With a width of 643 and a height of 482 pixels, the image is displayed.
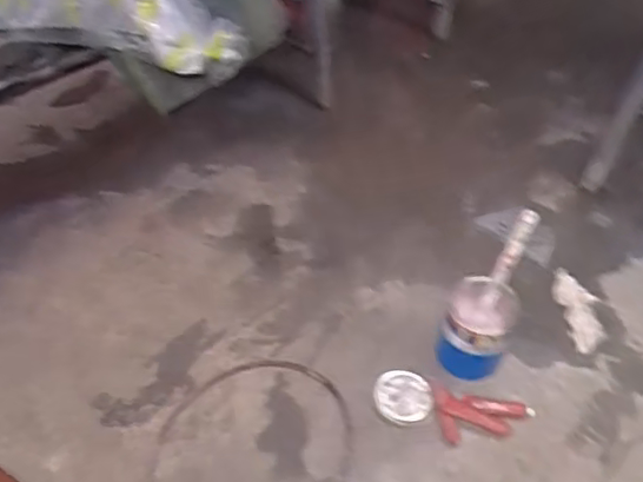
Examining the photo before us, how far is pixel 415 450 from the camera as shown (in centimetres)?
147.3

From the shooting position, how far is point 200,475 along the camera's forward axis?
1.427 meters

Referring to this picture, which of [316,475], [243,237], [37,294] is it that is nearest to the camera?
[316,475]

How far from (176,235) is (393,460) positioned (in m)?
0.742

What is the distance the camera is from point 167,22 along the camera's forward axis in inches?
53.20

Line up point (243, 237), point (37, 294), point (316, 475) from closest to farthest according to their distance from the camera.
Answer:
point (316, 475), point (37, 294), point (243, 237)

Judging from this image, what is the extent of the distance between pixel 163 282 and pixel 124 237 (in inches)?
5.62

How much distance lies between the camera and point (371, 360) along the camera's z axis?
5.242ft

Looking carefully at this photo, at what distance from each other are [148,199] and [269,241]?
0.324 meters

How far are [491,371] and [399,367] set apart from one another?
0.662ft

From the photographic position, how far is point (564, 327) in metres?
1.681

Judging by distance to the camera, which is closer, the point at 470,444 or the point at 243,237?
the point at 470,444

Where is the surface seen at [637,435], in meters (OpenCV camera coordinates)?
(0.683, 0.420, 1.515)

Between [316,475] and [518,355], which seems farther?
[518,355]

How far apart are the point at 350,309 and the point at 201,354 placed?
1.204 feet

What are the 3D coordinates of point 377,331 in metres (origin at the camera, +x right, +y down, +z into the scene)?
(0.130, 0.211, 1.645)

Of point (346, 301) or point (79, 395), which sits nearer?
point (79, 395)

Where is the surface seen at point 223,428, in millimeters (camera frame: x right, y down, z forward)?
(-205, 391, 1466)

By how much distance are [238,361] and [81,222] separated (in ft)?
1.650

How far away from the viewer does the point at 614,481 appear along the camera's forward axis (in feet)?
4.732

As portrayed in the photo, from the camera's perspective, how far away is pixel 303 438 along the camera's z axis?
1454mm

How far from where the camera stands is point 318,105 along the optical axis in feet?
6.887

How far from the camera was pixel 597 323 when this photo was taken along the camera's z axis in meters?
1.694
